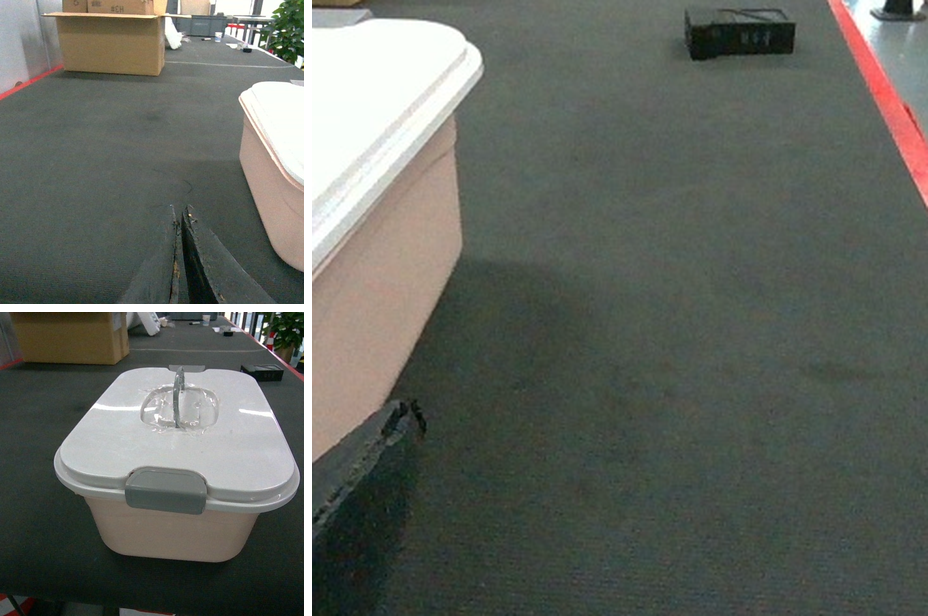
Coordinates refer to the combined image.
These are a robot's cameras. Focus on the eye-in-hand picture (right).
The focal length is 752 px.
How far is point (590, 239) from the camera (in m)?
0.569
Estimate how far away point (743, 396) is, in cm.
42.0
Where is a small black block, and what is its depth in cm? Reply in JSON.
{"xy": [737, 32], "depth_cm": 95.6}
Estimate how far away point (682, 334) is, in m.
0.467
